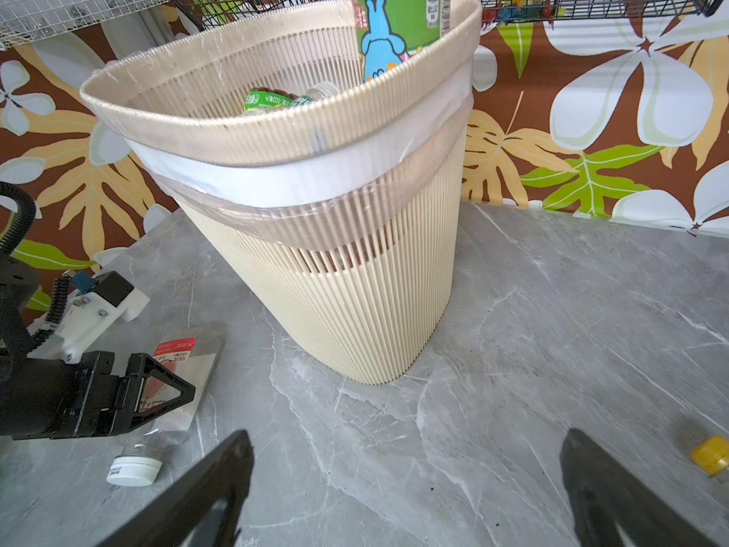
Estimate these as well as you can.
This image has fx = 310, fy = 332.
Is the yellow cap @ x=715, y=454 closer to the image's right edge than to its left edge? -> Yes.
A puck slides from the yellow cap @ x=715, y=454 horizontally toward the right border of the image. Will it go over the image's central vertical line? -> No.
